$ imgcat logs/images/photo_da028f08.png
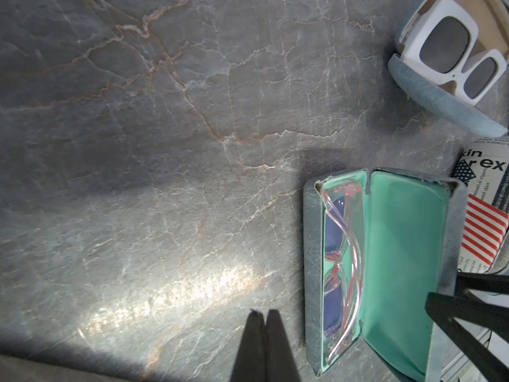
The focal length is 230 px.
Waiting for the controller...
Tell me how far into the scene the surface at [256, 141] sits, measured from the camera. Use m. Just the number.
0.157

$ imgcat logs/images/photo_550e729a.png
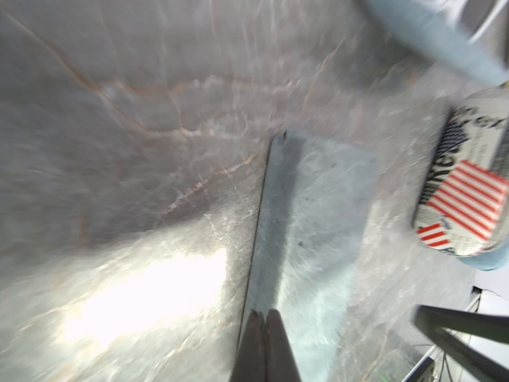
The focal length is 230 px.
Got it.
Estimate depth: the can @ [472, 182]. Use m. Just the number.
0.220

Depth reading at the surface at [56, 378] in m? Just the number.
0.107

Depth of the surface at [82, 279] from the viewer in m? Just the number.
0.104

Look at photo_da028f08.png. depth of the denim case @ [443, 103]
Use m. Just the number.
0.168

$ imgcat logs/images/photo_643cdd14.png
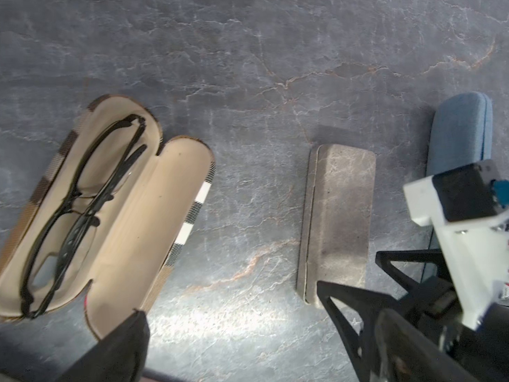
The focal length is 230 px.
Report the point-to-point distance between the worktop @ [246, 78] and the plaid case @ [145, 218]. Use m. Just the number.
0.159

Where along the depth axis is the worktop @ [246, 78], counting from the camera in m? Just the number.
0.236

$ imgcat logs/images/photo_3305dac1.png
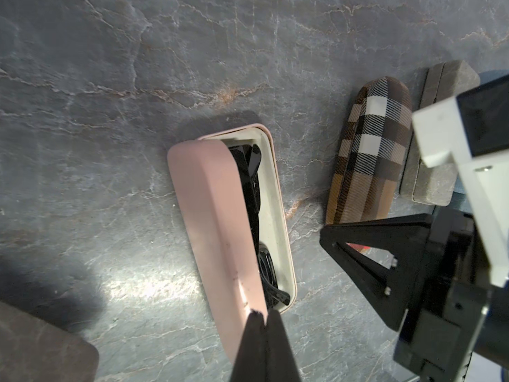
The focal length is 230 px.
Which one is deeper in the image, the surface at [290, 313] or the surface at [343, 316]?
surface at [343, 316]

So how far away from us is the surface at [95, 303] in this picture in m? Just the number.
0.159

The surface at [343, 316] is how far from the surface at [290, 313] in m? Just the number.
0.088

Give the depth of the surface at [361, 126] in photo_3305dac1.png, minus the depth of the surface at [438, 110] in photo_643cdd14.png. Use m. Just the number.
-0.106

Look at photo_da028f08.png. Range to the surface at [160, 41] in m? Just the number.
0.122

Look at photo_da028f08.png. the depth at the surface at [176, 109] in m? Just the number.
0.131

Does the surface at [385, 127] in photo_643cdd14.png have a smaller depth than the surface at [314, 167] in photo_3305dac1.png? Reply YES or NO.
NO

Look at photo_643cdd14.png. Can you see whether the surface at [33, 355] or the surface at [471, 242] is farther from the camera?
surface at [33, 355]

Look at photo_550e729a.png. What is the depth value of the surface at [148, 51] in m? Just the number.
0.099

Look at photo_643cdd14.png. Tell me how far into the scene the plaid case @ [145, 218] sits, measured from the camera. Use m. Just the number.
0.203

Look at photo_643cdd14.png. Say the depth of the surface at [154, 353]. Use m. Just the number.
0.216

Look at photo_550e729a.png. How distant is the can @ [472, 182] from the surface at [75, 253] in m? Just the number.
0.311

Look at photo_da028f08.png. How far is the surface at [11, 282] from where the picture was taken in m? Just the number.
0.111

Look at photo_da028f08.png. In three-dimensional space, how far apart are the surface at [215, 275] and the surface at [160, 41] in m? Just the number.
0.135

